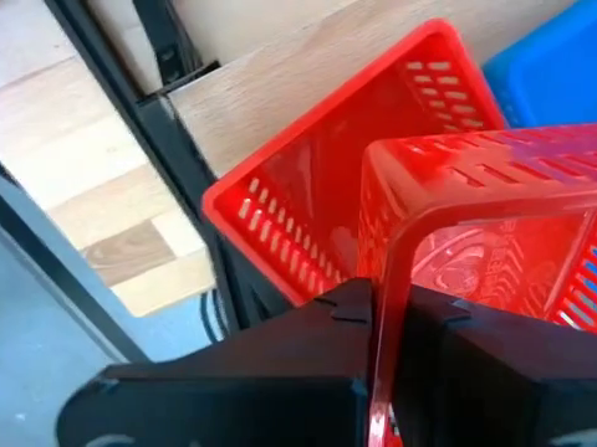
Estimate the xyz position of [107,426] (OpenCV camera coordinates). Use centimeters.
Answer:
(-1.7, 1.9, 3.8)

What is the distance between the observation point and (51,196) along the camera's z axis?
0.370m

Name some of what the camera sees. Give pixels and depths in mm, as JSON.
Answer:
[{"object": "shelf", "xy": [287, 62], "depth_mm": 193}]

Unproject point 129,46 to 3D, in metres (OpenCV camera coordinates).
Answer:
(-0.127, -0.134, 0.313)

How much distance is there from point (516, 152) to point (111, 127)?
327mm

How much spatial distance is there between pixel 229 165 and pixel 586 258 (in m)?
0.170

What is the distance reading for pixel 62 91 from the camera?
328mm

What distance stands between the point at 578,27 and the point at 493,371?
7.79 inches

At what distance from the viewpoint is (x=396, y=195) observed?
82mm

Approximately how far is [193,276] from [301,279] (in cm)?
25.4

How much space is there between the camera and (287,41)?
0.189m

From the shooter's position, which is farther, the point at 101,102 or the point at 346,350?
the point at 101,102

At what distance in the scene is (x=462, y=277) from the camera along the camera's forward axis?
0.519 feet

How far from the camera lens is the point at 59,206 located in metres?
0.375

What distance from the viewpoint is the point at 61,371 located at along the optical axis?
1.364 meters

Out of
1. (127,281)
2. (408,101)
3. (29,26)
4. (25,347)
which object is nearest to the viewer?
(408,101)

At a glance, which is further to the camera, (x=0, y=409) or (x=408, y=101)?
(x=0, y=409)

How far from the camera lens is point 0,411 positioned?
1.440m
